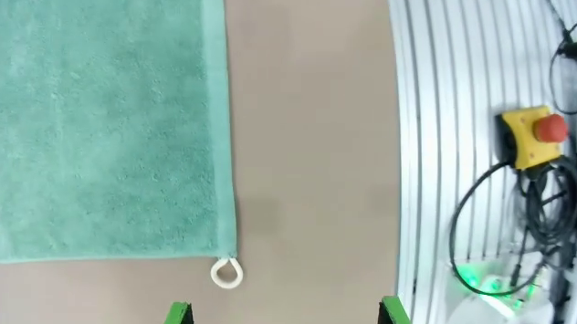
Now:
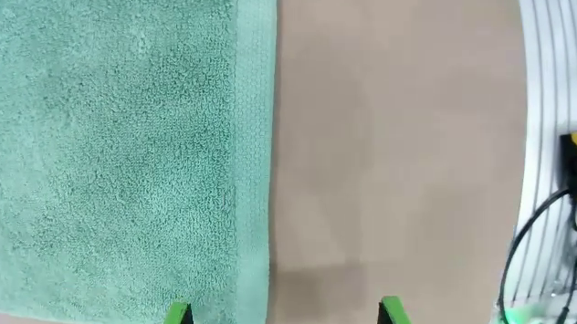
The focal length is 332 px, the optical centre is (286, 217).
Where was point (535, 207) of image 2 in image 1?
[475, 177]
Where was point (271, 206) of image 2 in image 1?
[233, 176]
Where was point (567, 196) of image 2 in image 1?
[508, 167]
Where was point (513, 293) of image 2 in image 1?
[466, 252]
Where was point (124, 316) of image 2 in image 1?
[156, 247]
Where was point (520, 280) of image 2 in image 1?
[472, 241]
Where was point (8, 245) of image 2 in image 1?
[83, 211]
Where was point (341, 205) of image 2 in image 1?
[271, 173]
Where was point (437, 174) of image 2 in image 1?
[329, 152]
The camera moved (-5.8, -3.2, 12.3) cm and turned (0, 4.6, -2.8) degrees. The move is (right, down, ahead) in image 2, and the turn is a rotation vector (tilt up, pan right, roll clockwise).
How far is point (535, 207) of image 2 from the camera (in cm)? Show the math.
Match in image 1: (475, 177)
Lens distortion: too large to triangulate
Depth by eye ≈ 31.7 cm
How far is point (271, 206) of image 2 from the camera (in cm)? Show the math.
Match in image 1: (233, 176)
Lens distortion: small
With the camera's turn undone = (233, 176) rotated by (0, -4.6, 2.8) degrees = (207, 172)
Disparity in x = 207 - 271 = -64 px
Pixels from centre = 207 - 286 = -79 px
Depth = (focal length · move right - pixels from centre · move ahead) / disparity = (332 · (-5.8) - (-79) · 12.3) / (-64) = (-1925.6 - (-971.7)) / (-64) = -953.9 / (-64) = 14.9 cm
